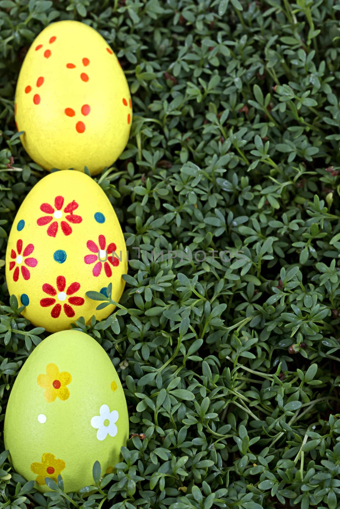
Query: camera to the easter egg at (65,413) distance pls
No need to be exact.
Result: 25 cm.
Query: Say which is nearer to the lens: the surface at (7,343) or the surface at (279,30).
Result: The surface at (7,343).
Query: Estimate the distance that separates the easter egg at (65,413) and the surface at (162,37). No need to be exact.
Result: 19 cm.
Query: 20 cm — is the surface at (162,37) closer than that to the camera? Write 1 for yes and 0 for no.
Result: 0
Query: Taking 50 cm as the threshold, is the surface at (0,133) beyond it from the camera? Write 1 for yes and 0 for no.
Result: 0
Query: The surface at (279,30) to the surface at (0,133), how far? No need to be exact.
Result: 14 cm.
